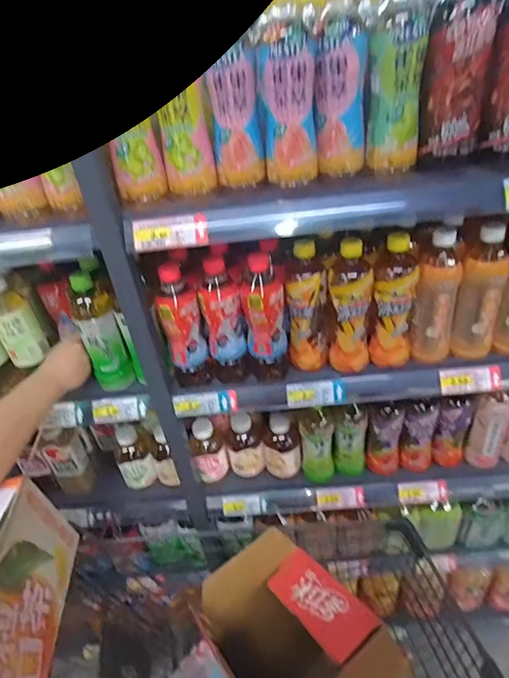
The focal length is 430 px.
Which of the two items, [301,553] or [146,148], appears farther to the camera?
[301,553]

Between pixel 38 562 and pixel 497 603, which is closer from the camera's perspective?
pixel 38 562

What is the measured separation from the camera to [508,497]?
90.8 cm

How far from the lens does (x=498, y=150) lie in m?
0.515

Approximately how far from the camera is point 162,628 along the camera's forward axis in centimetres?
102.8

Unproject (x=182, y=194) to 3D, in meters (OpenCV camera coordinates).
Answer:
(-0.094, -0.189, 0.556)

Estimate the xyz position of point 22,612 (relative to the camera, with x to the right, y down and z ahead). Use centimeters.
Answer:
(-27.1, 31.9, 49.7)

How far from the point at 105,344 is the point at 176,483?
35.4cm

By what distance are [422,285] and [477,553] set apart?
768 mm

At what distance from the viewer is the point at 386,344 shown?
2.217 ft

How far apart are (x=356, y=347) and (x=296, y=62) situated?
0.394 metres

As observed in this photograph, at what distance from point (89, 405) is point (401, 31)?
691 mm

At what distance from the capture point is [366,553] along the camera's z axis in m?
0.964

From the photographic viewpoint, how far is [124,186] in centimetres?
54.5

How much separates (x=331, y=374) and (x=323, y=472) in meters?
0.255

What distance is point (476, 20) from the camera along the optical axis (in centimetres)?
45.6

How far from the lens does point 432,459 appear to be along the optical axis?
860 mm

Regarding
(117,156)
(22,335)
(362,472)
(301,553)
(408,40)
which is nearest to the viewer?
(408,40)

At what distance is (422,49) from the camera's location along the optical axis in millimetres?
474

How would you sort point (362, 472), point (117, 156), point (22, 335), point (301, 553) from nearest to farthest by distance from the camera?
point (117, 156) < point (22, 335) < point (301, 553) < point (362, 472)

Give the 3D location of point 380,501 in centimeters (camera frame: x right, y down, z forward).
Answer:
(25.4, 32.8, 86.0)

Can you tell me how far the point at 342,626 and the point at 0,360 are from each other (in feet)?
2.279

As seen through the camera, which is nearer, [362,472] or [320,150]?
[320,150]
